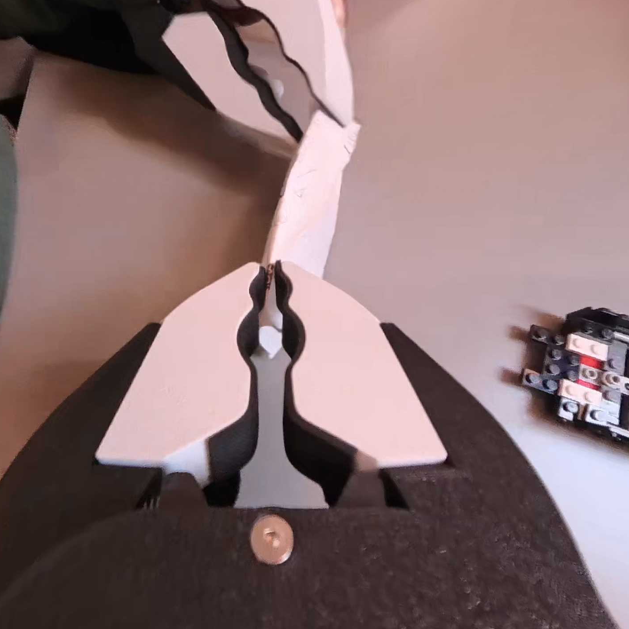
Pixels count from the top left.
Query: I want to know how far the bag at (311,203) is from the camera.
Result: About 151 millimetres from the camera.
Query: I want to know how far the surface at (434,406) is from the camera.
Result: About 78 millimetres from the camera.
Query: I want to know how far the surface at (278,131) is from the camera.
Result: About 173 millimetres from the camera.
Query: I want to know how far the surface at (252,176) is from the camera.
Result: About 235 millimetres from the camera.
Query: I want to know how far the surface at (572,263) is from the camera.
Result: About 221 millimetres from the camera.
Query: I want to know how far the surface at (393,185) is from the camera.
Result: About 234 millimetres from the camera.
